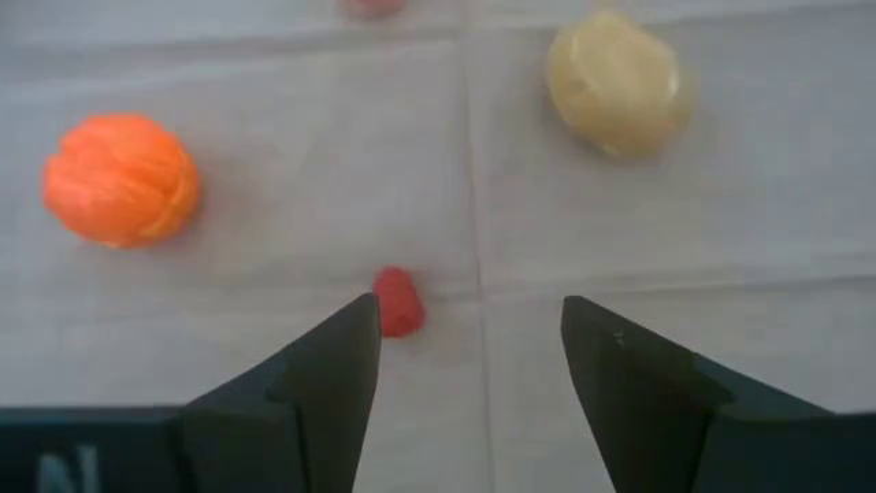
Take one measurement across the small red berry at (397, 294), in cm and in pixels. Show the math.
Actual span ≈ 2.8 cm
Opposite edges: (391, 266), (406, 335)
Apparent span = √((406 - 391)² + (335 - 266)²) = 71 px
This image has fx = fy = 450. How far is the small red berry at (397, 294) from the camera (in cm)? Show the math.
Depth = focal length · actual span / apparent span = 450 · 2.8 / 71 = 17.7 cm
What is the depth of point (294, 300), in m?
0.181
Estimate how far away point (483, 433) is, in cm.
16.4
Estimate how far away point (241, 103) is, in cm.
20.1
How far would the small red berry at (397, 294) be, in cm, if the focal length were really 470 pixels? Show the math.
Depth = focal length · actual span / apparent span = 470 · 2.8 / 71 = 18.5 cm
